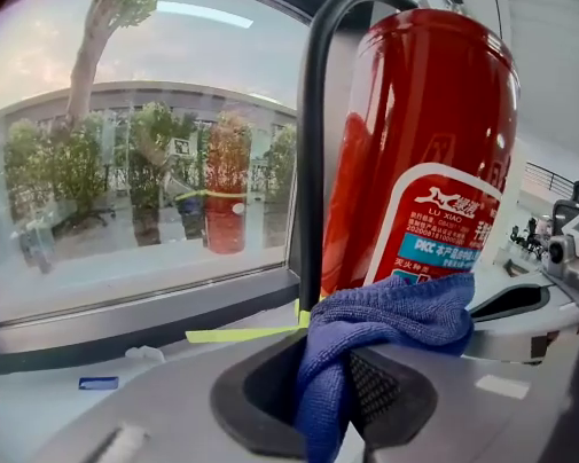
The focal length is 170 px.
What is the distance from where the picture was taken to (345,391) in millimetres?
62

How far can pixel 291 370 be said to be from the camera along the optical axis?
0.245 feet

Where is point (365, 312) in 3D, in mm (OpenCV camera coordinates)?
(39, 43, 79)

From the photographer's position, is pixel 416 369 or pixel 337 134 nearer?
pixel 416 369

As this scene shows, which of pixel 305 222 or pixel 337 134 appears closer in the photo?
pixel 305 222

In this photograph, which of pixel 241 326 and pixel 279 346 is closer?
pixel 279 346

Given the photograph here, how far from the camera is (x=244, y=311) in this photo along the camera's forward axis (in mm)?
315

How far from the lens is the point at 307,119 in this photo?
0.075 metres

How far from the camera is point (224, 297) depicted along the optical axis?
308mm

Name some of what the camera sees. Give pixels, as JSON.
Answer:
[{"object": "red cylinder", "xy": [432, 151]}, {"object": "yellow tape strip", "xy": [243, 332]}]

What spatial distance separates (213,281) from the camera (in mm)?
346

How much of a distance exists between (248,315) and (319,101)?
0.354 m

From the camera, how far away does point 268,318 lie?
1.086 ft

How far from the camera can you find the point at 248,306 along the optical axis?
0.316m

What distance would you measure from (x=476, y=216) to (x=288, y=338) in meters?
0.115

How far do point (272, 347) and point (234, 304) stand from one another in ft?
0.837

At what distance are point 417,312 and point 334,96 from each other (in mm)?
328

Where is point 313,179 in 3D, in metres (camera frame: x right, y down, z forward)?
(0.013, -0.028, 0.092)
